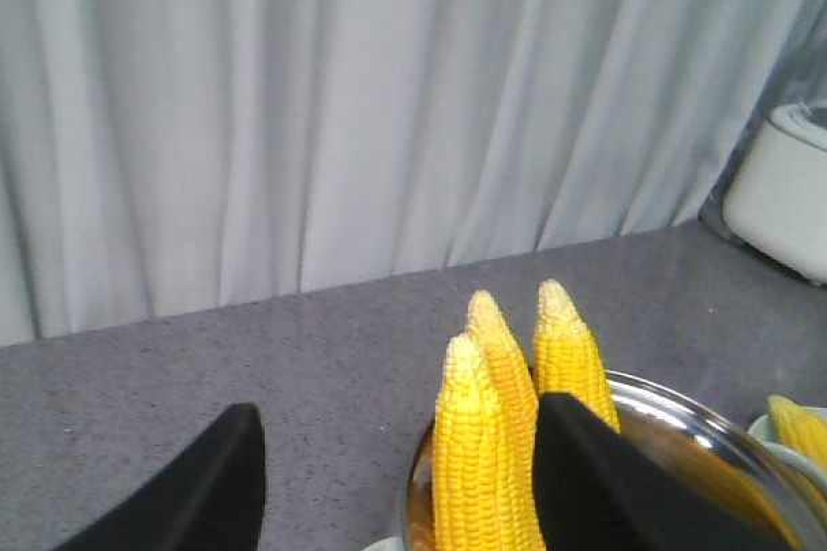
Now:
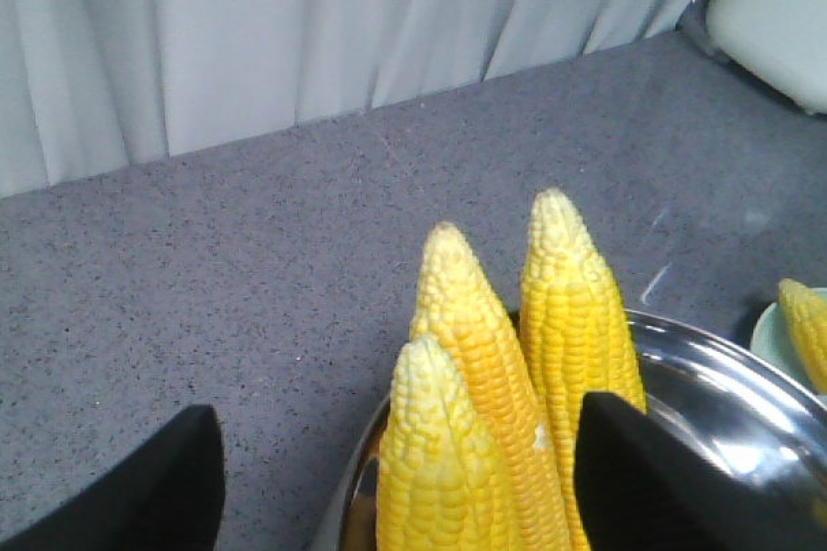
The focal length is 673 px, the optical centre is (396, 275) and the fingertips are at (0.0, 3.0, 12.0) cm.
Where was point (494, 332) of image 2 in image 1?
[509, 352]
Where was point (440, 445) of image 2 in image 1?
[469, 391]
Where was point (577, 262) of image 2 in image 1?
[566, 322]
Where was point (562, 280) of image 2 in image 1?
[557, 332]
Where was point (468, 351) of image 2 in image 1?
[492, 361]
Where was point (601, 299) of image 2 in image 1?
[581, 345]
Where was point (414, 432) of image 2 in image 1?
[455, 384]
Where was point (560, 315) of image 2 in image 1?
[555, 355]
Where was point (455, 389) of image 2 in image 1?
[479, 361]
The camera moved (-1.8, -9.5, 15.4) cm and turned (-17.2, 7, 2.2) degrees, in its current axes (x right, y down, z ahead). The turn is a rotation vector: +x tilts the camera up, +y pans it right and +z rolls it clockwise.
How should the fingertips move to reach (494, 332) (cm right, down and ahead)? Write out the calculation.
Same point in image 1: (509, 352)
Lens distortion: small
With the camera's turn undone = (509, 352) rotated by (17.2, -7, -2.2) degrees = (425, 145)
Disparity in y = 145 - 332 = -187 px
Pixels from centre = 145 - 275 = -130 px
Depth = (focal length * move down - pixels from centre * move ahead) / disparity = (673 * (-9.5) - (-130) * 15.4) / (-187) = (-6393.5 - (-2002)) / (-187) = -4391.5 / (-187) = 23.5 cm
Right of the camera = (x - centre x) * depth / focal length = (494 - 396) * 23.5 / 673 = 3.4 cm
Down from the camera = (y - centre y) * depth / focal length = (332 - 275) * 23.5 / 673 = 2.0 cm
From the fingertips = (right, down, depth) - fingertips = (3.4, 2.0, 23.5) - (0.0, 3.0, 12.0) = (3.4, -1.0, 11.5) cm
Between the fingers? no
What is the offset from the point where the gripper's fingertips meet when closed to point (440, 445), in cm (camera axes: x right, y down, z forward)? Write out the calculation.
Same point in image 1: (469, 391)
Lens distortion: small
With the camera's turn undone = (469, 391) rotated by (17.2, -7, -2.2) degrees = (386, 186)
Disparity in y = 186 - 445 = -259 px
Pixels from centre = 186 - 275 = -89 px
Depth = (focal length * move down - pixels from centre * move ahead) / disparity = (673 * (-9.5) - (-89) * 15.4) / (-259) = (-6393.5 - (-1370.6)) / (-259) = -5022.9 / (-259) = 19.4 cm
Right of the camera = (x - centre x) * depth / focal length = (440 - 396) * 19.4 / 673 = 1.3 cm
Down from the camera = (y - centre y) * depth / focal length = (445 - 275) * 19.4 / 673 = 4.9 cm
From the fingertips = (right, down, depth) - fingertips = (1.3, 4.9, 19.4) - (0.0, 3.0, 12.0) = (1.3, 1.9, 7.4) cm
Between the fingers? no
